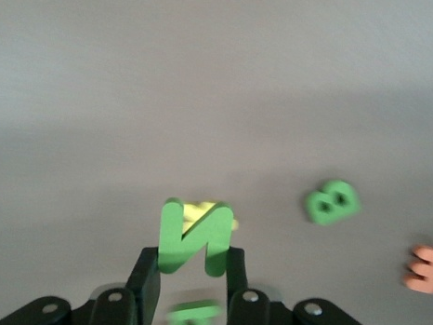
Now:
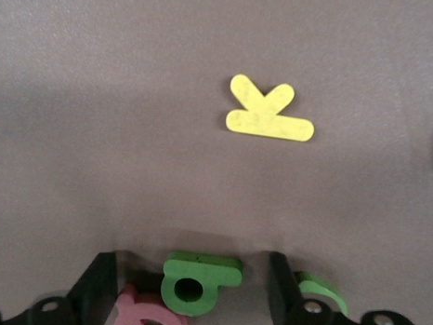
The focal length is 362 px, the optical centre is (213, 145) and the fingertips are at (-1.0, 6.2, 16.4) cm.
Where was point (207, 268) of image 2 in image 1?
[197, 311]
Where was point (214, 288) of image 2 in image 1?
[203, 321]
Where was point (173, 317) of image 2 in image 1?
out of view
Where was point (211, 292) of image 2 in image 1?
[202, 324]
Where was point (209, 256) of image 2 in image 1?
[198, 303]
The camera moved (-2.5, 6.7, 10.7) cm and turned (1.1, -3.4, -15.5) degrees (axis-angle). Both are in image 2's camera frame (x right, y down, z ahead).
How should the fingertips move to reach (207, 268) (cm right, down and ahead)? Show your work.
Match in image 1: (197, 311)
Lens distortion: small
Without the rotation = (197, 311) rotated by (-1.1, 3.4, 15.5) degrees = (173, 311)
Shift in y = 311 − 268 = 43 px
Pixels from centre = 311 − 145 = 166 px
Depth = (focal length × move down − pixels from centre × move ahead) / shift = (362 × 6.7 − 166 × 10.7) / 43 = (2425.4 − 1776.2) / 43 = 649.2 / 43 = 15.1 cm
Right of the camera = (x − centre x) × depth / focal length = (207 − 213) × 15.1 / 362 = -0.3 cm
Down from the camera = (y − centre y) × depth / focal length = (268 − 145) × 15.1 / 362 = 5.1 cm
From the fingertips = (right, down, depth) − fingertips = (-0.3, 5.1, 15.1) − (-1.0, 6.2, 16.4) = (0.7, -1.1, -1.3) cm
Would closing now pinch that exact spot? maybe
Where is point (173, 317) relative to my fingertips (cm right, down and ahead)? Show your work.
Match in image 1: out of view, so can't triangulate
Depth ≈ 15.0 cm
Right of the camera = (x − centre x) × depth / focal length = (173 − 213) × 15.0 / 362 = -1.7 cm
Down from the camera = (y − centre y) × depth / focal length = (317 − 145) × 15.0 / 362 = 7.1 cm
From the fingertips = (right, down, depth) − fingertips = (-1.7, 7.1, 15.0) − (-1.0, 6.2, 16.4) = (-0.7, 0.9, -1.4) cm
Would closing now pinch that exact spot? yes
